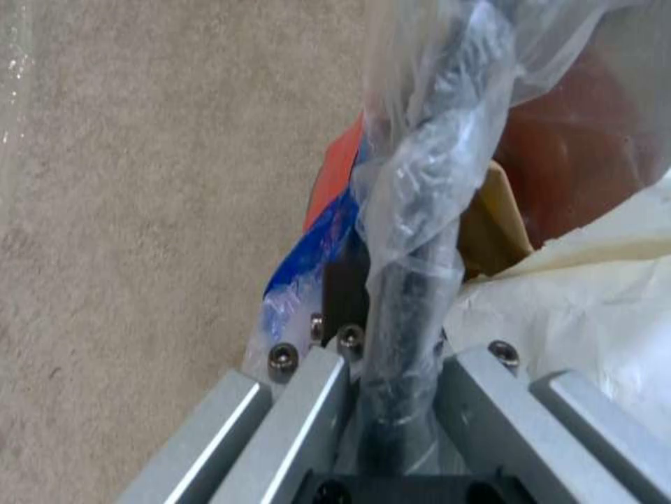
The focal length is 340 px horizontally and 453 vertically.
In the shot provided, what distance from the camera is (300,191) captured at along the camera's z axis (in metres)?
0.478

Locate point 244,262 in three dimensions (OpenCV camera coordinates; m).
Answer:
(-0.118, 0.012, 0.447)

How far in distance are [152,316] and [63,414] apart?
0.127 m

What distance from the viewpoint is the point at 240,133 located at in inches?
19.24

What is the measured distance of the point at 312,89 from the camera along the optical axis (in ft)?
1.675

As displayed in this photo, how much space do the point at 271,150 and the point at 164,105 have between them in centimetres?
16.3

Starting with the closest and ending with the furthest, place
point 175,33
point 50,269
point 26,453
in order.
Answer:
point 26,453 → point 50,269 → point 175,33

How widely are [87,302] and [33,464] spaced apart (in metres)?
0.145

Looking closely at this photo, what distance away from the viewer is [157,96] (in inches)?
19.37

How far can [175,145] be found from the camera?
1.565 ft

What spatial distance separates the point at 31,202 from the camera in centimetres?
44.8

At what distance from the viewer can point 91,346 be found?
41.6 centimetres

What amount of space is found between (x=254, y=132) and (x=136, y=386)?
0.291 metres

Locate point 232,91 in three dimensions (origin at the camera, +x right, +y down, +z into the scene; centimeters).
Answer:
(-15.1, -17.7, 50.2)

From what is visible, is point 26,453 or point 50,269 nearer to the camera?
point 26,453

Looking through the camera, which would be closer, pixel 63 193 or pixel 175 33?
pixel 63 193

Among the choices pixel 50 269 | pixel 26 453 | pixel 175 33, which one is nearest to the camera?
pixel 26 453

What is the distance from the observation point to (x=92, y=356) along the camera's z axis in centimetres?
41.4

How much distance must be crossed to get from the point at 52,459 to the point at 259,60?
1.533 feet

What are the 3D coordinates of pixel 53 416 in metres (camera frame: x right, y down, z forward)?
(-0.332, 0.147, 0.399)

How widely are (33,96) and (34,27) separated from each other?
0.287 feet

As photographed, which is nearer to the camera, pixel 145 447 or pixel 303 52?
pixel 145 447

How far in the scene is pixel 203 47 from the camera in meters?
0.513
